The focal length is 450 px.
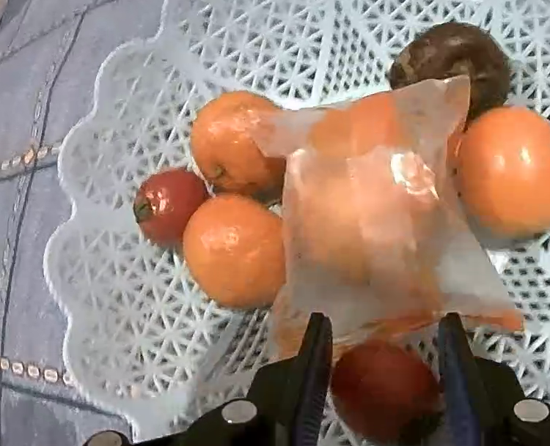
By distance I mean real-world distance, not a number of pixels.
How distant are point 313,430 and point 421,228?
5.4cm

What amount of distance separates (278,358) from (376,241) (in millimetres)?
54

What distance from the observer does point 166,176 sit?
161 millimetres

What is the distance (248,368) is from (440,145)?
93 mm

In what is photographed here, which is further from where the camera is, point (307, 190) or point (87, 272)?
point (87, 272)

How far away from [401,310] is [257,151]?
71mm

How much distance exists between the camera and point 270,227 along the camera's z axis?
143mm

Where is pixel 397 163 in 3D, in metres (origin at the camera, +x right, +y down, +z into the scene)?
(0.029, -0.014, 0.105)

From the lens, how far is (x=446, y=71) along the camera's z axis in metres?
0.134

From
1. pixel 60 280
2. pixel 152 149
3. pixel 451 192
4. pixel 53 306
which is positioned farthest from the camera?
pixel 53 306

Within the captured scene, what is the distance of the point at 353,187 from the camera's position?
109mm

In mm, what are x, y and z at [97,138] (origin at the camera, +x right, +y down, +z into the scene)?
(-71, -32, 166)

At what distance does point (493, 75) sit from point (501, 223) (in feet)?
0.162

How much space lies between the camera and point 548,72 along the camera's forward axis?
5.23 inches

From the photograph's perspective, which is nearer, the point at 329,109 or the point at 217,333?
the point at 329,109

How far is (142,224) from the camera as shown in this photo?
0.160 m

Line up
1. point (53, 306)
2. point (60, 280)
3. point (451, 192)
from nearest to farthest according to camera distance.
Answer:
point (451, 192) < point (60, 280) < point (53, 306)

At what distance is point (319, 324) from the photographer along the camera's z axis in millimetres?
112

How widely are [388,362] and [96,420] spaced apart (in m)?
0.144

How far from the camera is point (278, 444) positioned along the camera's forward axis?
2.89 inches

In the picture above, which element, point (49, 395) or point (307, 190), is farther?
point (49, 395)

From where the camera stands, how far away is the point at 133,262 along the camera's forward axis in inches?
6.41

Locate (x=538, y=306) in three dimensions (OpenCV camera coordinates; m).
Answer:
(0.079, 0.026, 0.119)
